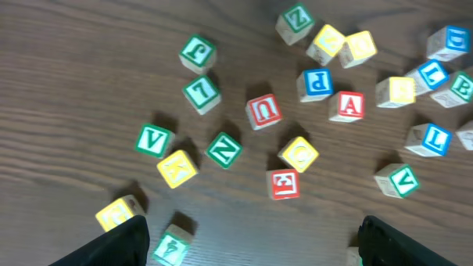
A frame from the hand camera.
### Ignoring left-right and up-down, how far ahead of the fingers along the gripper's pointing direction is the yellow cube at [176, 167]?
Around 15.3 cm forward.

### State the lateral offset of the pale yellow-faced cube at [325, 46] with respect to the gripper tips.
I'd say 8.5 cm to the right.

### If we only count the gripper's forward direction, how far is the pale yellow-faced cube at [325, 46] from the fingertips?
Around 23.9 cm to go.

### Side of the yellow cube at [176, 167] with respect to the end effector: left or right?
Pretty sure it's left.

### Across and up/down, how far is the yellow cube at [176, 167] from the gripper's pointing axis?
Move the gripper 7.8 cm to the left and 6.8 cm down.

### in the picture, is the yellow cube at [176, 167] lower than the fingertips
No.

